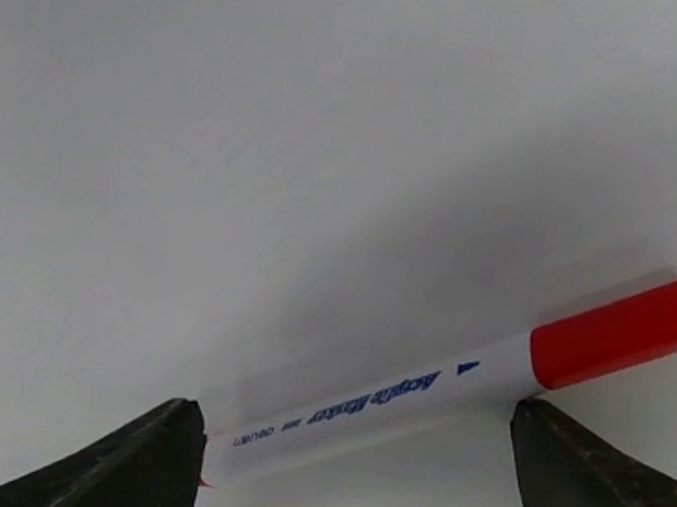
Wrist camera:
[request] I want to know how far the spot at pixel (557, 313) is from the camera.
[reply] Somewhere near 13.4 cm.
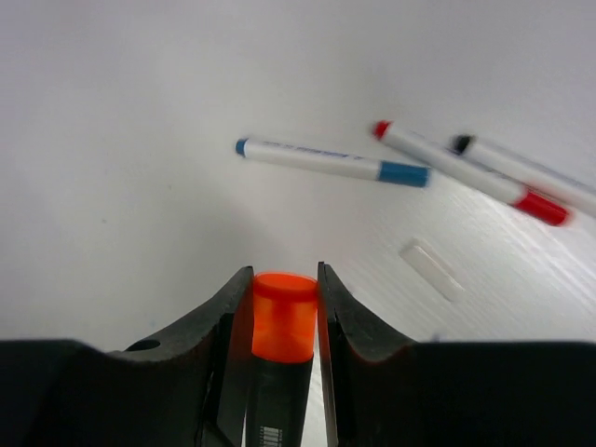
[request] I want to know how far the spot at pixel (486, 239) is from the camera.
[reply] Somewhere near 21.9 cm.
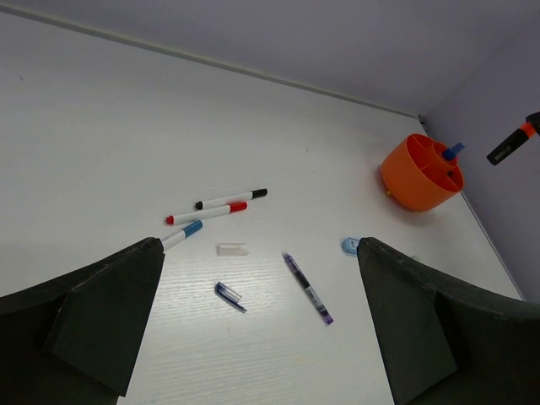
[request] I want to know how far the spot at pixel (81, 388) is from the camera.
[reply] Somewhere near 8.9 cm.
